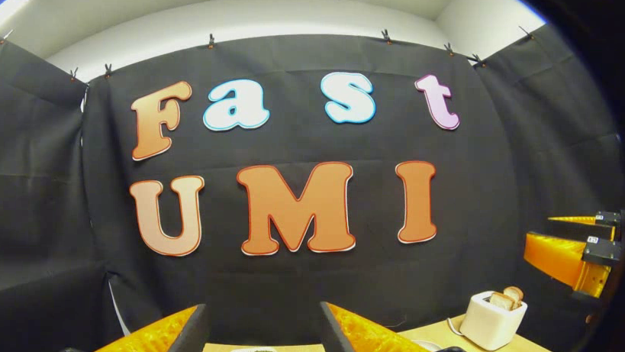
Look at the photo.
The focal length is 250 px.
> Looking at this photo, what's the depth of the spot at pixel 265,290 in cm?
I'd estimate 67.8 cm.
> I need to know if the spot at pixel 394,219 is closer than 100 cm to the camera. Return a boolean.
True
> Tell me if the spot at pixel 446,94 is nearer to the camera than 200 cm. Return a boolean.
True
> What's the distance from my viewpoint to the spot at pixel 70,186 in cm?
Roughly 60.3 cm.
